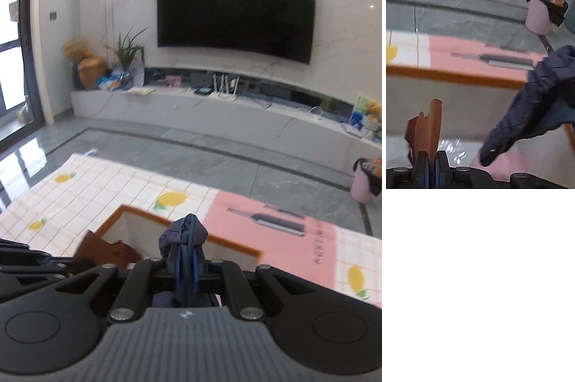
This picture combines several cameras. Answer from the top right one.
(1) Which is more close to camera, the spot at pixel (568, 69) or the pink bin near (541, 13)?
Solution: the spot at pixel (568, 69)
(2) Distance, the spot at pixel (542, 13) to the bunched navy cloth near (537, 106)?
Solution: 53 inches
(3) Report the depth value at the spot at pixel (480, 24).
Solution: 55 inches
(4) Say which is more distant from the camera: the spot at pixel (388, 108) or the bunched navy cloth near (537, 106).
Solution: the spot at pixel (388, 108)
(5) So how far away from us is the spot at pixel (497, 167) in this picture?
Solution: 13 inches
